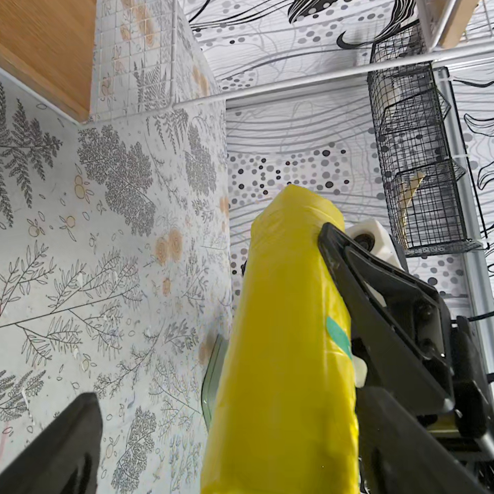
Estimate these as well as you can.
### Please find the distance between the yellow roll @ (x=282, y=443) and the gripper's fingertips. In cm, please. Leave out the unit.
1.8

